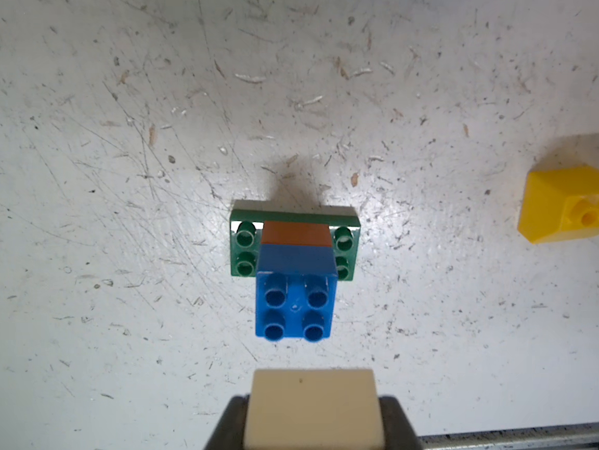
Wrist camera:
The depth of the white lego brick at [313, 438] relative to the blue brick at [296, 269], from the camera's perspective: closer.
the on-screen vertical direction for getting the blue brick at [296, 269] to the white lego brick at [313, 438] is down
